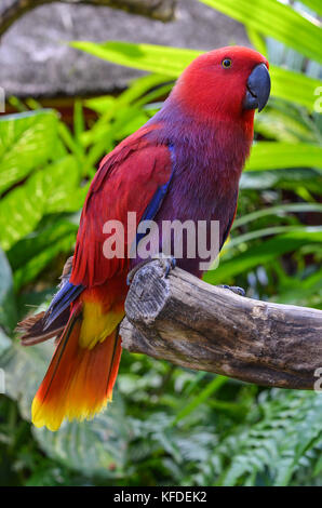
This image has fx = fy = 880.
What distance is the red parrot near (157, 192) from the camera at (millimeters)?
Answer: 680 mm
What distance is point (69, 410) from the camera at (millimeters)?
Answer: 686 mm
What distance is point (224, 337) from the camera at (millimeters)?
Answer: 648 mm
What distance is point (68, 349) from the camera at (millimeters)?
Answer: 675 mm
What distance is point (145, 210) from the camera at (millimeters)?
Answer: 683 mm
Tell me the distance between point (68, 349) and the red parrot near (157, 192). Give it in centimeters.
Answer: 13.8 cm
